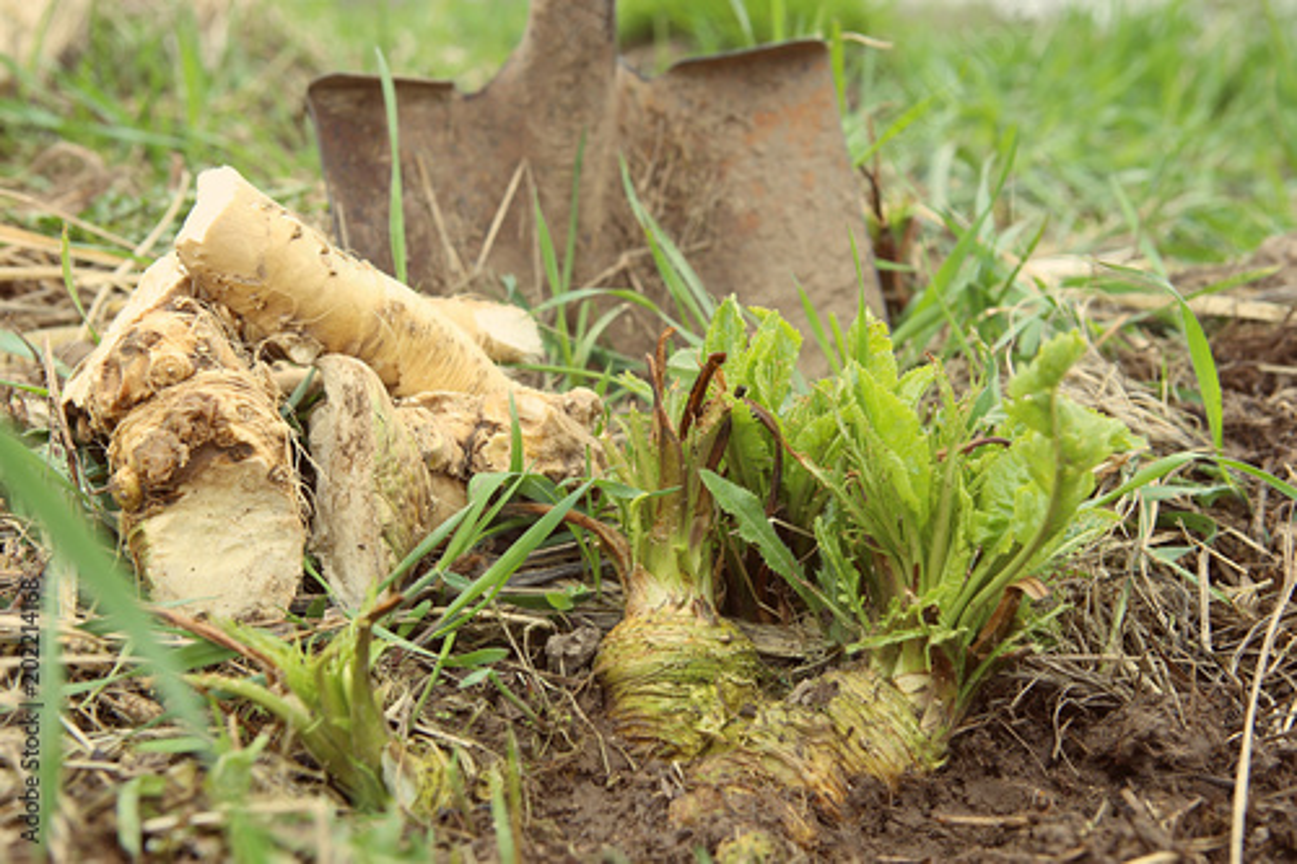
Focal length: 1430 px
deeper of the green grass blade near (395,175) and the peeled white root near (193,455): the green grass blade
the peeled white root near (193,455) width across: 0.051 m
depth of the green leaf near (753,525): 0.398 m
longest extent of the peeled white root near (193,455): 0.094 m
